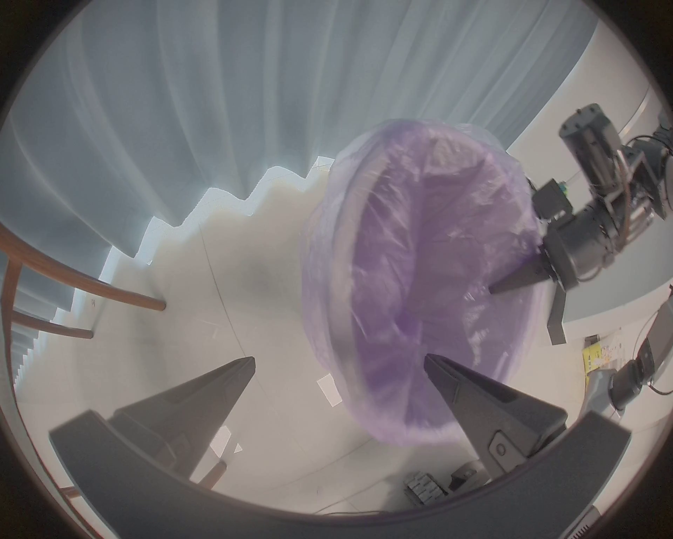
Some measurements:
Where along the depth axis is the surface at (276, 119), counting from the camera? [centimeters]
38.4 centimeters
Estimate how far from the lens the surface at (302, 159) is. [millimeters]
505 millimeters
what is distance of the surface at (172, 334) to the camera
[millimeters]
359 millimeters
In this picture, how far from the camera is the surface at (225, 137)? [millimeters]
302 millimeters
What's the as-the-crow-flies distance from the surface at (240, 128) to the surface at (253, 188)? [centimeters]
18.8 centimeters
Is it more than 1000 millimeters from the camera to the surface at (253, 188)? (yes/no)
no
